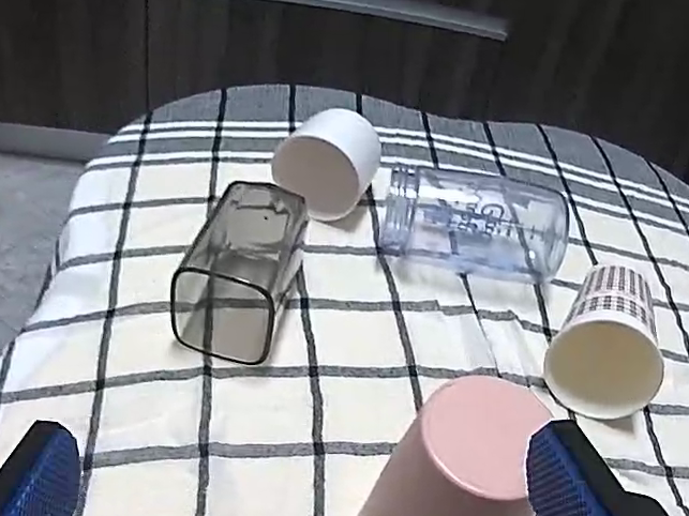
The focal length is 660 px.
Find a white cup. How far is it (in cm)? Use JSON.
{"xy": [331, 157], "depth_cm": 44.4}
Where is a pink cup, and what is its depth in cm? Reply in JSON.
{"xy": [445, 515], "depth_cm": 22.3}
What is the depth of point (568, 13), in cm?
94.7
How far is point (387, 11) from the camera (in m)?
0.989
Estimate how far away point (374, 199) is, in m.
0.501
